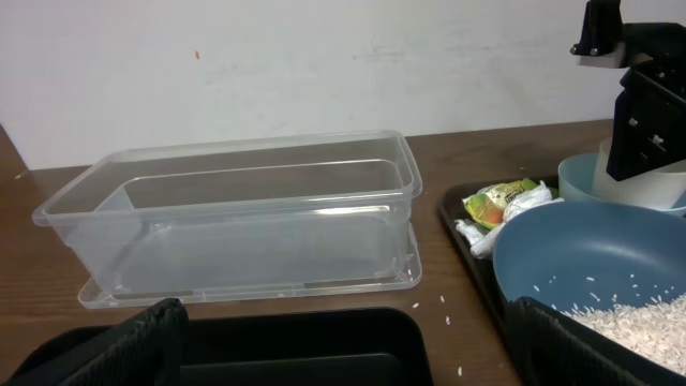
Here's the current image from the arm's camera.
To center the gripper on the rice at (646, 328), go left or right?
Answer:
To line up with the rice at (646, 328), the gripper must shift right.
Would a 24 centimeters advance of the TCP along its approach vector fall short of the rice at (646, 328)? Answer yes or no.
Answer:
no
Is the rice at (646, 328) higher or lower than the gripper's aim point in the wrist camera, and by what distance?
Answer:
In the tool frame, the up-or-down offset from the tool line to the rice at (646, 328) is 13 centimeters down.
